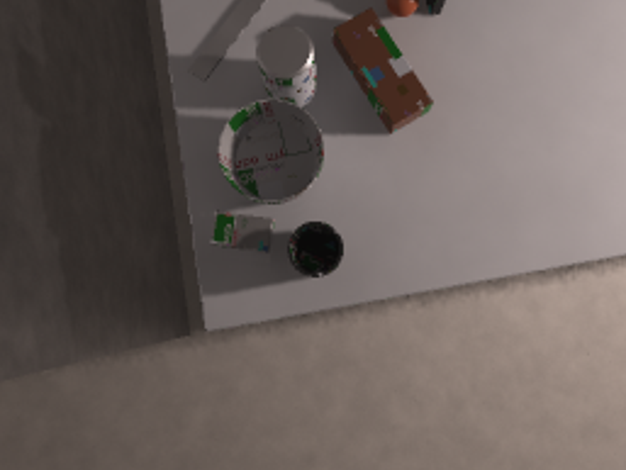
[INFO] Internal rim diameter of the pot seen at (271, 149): 12.3 centimeters
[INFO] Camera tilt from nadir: 6 degrees
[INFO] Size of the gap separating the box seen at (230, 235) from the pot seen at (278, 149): 1.8 centimeters
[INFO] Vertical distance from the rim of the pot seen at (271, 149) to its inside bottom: 6.0 centimeters
